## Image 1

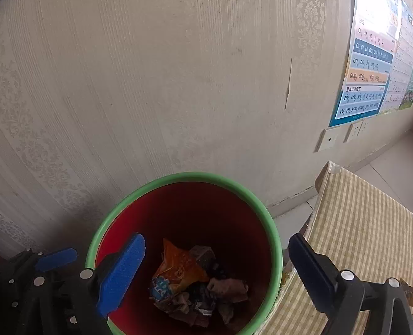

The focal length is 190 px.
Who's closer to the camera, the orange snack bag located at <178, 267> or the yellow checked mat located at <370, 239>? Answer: the yellow checked mat
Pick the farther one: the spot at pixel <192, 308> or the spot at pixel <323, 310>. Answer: the spot at pixel <192, 308>
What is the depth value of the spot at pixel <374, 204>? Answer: 22.8 centimeters
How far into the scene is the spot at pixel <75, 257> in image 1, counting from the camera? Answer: 16.6 centimeters
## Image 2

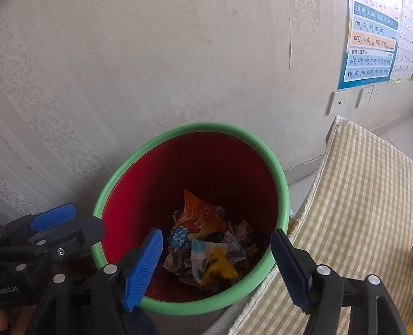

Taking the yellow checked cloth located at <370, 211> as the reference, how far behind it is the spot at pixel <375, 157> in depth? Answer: 4.4 centimeters
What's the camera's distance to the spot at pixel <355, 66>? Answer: 37.1 centimeters
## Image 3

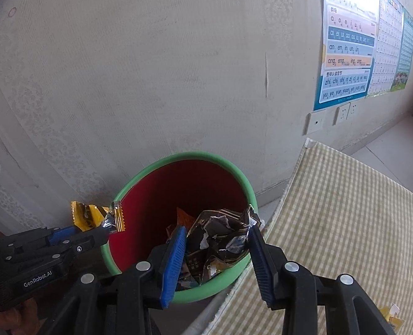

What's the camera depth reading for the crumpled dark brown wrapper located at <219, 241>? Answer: 10.9 centimeters
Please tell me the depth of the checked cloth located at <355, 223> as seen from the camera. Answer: 22.3 centimeters
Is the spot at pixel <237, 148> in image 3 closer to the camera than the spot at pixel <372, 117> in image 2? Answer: yes
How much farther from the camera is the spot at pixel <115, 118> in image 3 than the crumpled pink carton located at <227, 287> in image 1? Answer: 4.5 centimeters
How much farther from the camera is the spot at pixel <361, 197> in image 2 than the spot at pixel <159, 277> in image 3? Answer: 11.5 centimeters
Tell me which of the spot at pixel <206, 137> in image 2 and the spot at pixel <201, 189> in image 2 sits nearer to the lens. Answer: the spot at pixel <206, 137> in image 2
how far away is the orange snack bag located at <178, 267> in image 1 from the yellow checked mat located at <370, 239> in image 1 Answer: 32.2 centimeters
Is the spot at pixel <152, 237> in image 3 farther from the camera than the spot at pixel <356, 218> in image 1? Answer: yes
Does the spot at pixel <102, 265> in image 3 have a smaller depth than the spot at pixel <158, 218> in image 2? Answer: no
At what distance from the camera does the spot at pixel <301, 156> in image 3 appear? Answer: 33.5 centimeters
